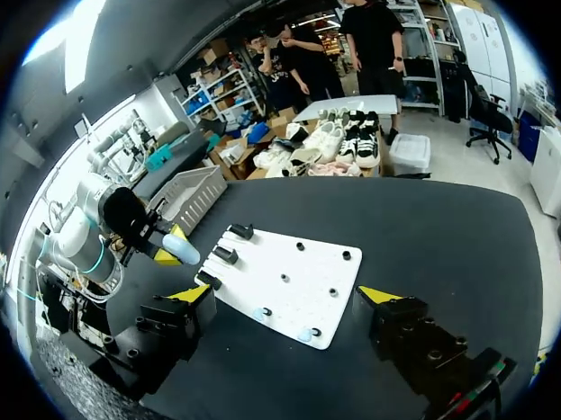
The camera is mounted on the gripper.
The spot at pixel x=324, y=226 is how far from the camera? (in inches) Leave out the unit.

13.3

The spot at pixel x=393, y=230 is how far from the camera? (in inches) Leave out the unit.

10.6

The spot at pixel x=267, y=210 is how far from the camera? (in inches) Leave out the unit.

17.1

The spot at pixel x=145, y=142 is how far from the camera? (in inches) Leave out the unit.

46.8

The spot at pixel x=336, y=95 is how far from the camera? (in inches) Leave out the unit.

72.1

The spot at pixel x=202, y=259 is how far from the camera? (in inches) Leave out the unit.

16.0

